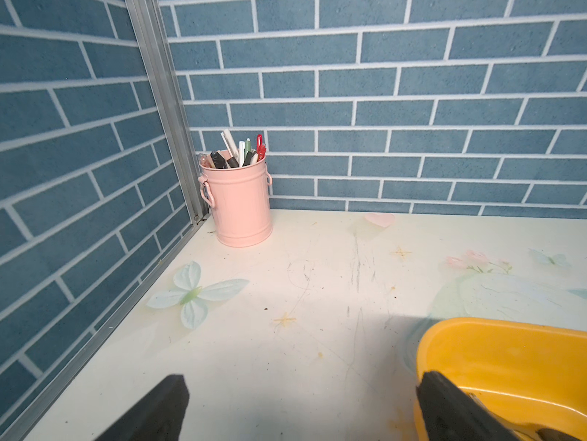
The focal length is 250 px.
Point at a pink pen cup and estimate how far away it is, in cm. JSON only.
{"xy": [233, 189], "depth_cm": 33.8}
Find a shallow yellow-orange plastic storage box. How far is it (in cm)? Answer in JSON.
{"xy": [572, 382], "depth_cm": 18.0}
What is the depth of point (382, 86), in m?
0.39
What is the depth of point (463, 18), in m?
0.33
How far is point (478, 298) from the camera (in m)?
0.29
